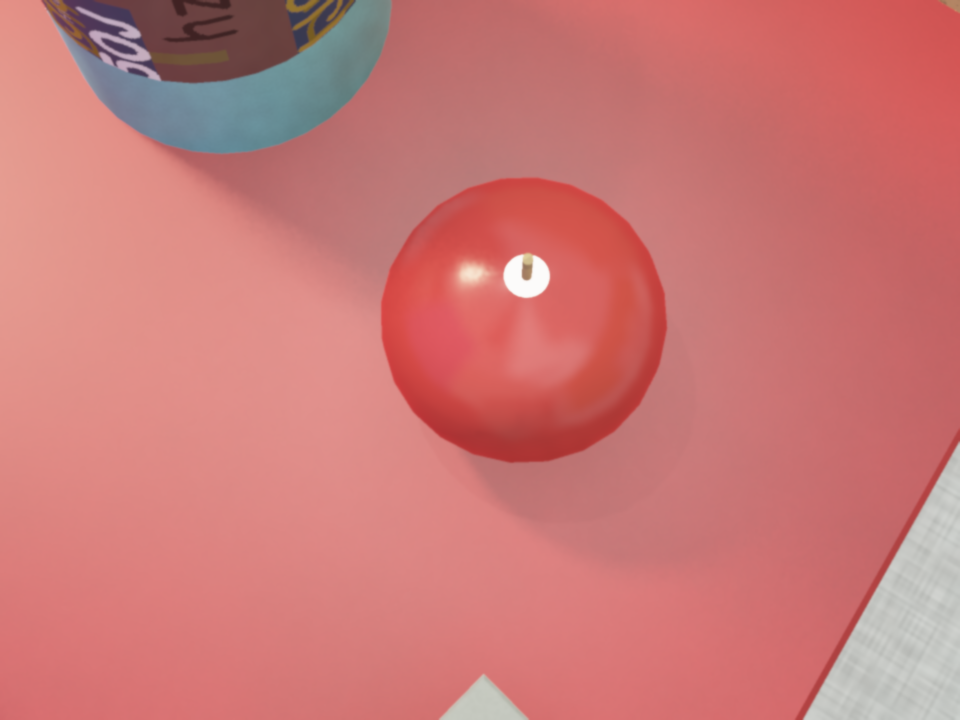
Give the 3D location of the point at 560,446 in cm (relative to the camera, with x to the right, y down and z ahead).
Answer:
(1.8, 1.9, 33.3)

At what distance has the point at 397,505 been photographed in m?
0.366

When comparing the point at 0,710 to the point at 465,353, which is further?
the point at 0,710

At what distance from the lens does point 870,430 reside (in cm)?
37.1

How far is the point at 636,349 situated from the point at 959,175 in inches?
4.77

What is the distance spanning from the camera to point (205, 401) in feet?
1.226

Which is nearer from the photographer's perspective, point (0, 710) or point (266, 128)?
point (0, 710)

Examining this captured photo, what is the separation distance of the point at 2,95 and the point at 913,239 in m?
0.244

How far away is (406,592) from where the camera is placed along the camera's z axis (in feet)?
1.180

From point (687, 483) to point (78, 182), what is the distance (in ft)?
0.578

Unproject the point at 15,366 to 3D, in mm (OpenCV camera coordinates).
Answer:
(-117, 2, 376)

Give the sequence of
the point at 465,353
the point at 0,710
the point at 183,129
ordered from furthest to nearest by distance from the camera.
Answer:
the point at 183,129
the point at 0,710
the point at 465,353

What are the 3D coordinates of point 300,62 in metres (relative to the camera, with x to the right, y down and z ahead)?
(-0.044, -0.072, 0.361)

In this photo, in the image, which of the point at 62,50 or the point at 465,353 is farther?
the point at 62,50

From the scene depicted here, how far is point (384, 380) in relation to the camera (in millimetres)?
375

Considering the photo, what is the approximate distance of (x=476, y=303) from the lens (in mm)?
318

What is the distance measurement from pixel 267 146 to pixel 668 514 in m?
0.142

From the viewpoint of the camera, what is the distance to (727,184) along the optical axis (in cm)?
39.0

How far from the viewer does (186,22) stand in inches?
12.90

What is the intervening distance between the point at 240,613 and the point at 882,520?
0.158 metres

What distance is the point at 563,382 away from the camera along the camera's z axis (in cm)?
31.9

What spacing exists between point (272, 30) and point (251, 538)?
0.399 feet

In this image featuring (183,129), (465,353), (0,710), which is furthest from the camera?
(183,129)
